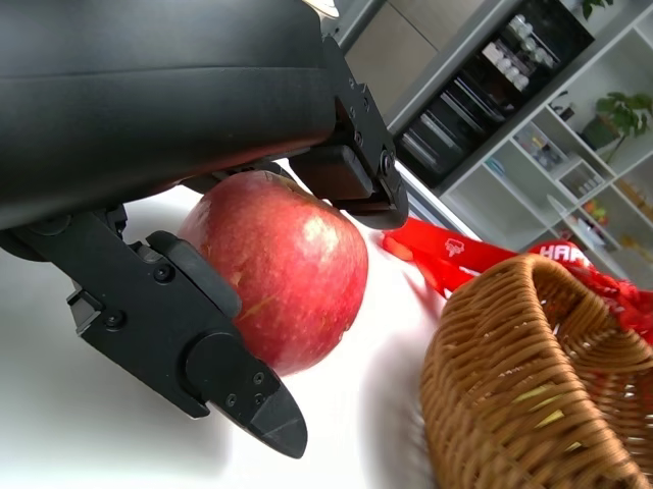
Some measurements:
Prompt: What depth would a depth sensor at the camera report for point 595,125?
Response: That's 321 centimeters.

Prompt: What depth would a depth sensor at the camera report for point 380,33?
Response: That's 301 centimeters.

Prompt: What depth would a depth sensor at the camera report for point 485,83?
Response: That's 325 centimeters.

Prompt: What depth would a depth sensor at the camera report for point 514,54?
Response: That's 314 centimeters.

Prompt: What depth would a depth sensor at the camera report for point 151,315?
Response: That's 9 centimeters.

